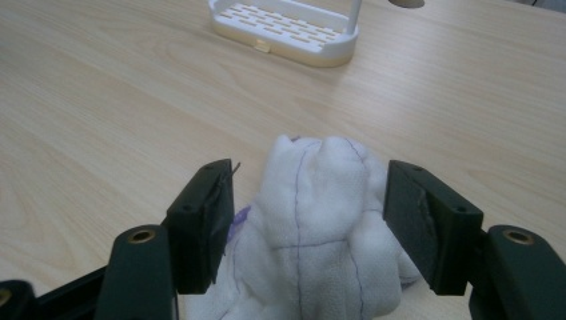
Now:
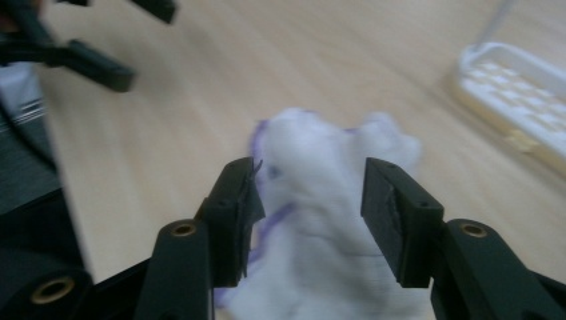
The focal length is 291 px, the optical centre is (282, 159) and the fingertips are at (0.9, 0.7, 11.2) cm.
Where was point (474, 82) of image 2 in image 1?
[226, 17]
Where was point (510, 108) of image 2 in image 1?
[253, 27]
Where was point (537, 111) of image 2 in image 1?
[270, 25]
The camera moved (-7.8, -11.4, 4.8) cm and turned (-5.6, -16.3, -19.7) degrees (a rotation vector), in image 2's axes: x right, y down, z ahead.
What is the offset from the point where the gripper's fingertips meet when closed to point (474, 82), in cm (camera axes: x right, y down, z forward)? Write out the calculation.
In image 1: (226, 17)
Lens distortion: small
Corrected for the turn = (226, 17) rotated by (5.6, 16.3, 19.7) degrees = (367, -18)
Disparity in x = 367 - 474 = -107 px
Pixels from centre = 367 - 282 = 85 px
Depth = (focal length × move right - pixels from centre × move ahead) / disparity = (291 × (-7.8) - 85 × 4.8) / (-107) = (-2269.8 - 408) / (-107) = -2677.8 / (-107) = 25.0 cm
Right of the camera ≈ 16.7 cm
Down from the camera ≈ -6.8 cm
Offset = (right, down, depth) - fingertips = (16.7, -6.8, 25.0) - (0.9, 0.7, 11.2) = (15.8, -7.5, 13.8) cm
Would the fingertips close on that exact spot? no
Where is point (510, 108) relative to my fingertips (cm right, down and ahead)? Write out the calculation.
In image 1: (253, 27)
Lens distortion: small
Corrected for the turn = (253, 27) rotated by (5.6, 16.3, 19.7) degrees = (392, -2)
Disparity in x = 392 - 510 = -118 px
Pixels from centre = 392 - 282 = 110 px
Depth = (focal length × move right - pixels from centre × move ahead) / disparity = (291 × (-7.8) - 110 × 4.8) / (-118) = (-2269.8 - 528) / (-118) = -2797.8 / (-118) = 23.7 cm
Right of the camera ≈ 18.8 cm
Down from the camera ≈ -4.2 cm
Offset = (right, down, depth) - fingertips = (18.8, -4.2, 23.7) - (0.9, 0.7, 11.2) = (17.9, -4.9, 12.5) cm
Would the fingertips close on that exact spot? no
